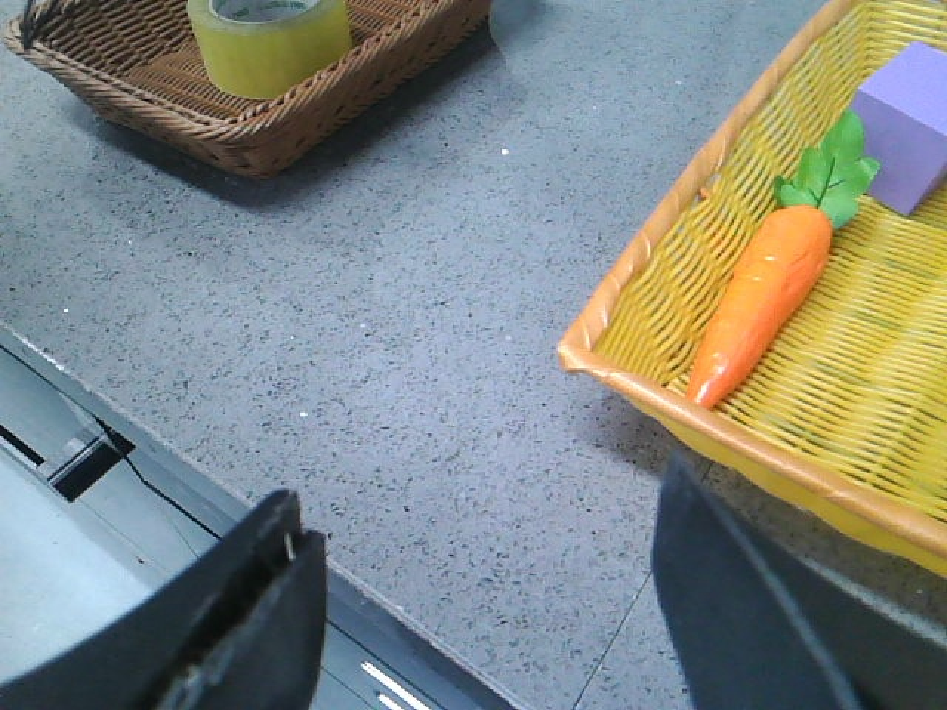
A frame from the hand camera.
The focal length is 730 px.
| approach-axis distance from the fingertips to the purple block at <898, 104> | 12 in |
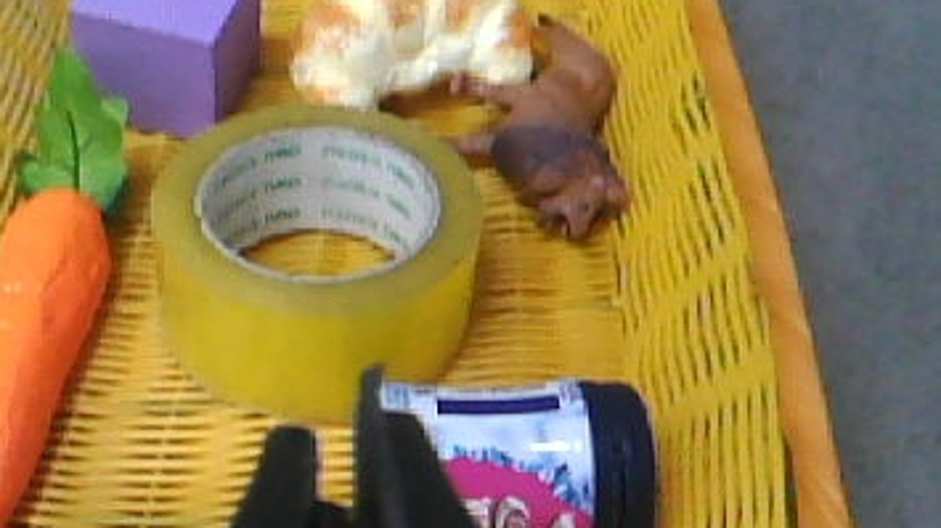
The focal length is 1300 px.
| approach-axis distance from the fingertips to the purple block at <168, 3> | 15 in |
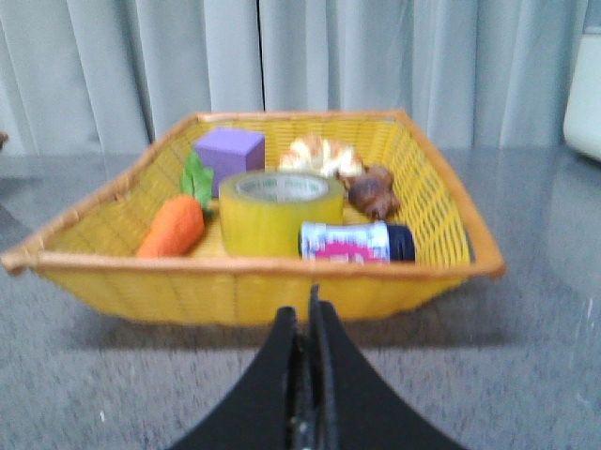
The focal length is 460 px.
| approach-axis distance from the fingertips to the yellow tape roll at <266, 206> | 10 in |
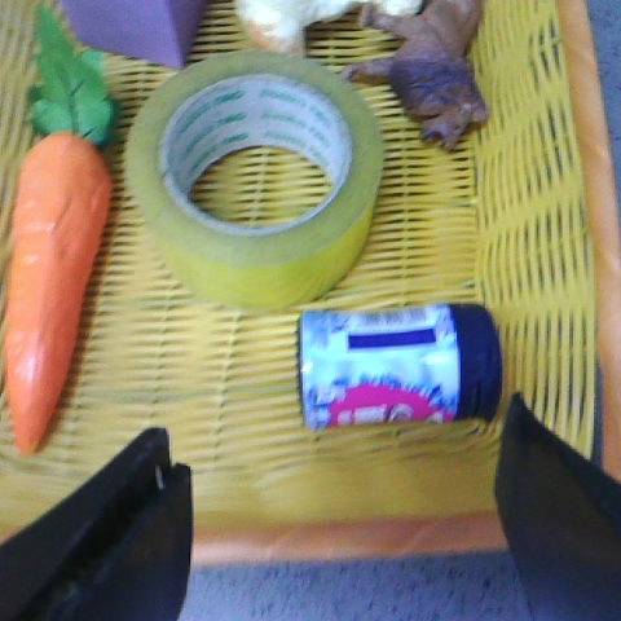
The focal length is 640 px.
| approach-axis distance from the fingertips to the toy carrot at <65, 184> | 8 in |
